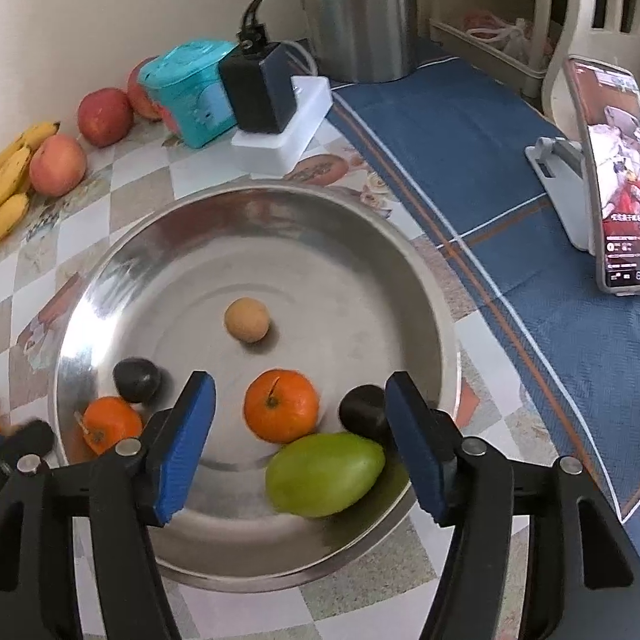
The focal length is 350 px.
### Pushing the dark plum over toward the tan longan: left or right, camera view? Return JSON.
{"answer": "left"}

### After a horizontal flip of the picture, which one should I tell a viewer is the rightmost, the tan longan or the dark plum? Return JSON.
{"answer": "the tan longan"}

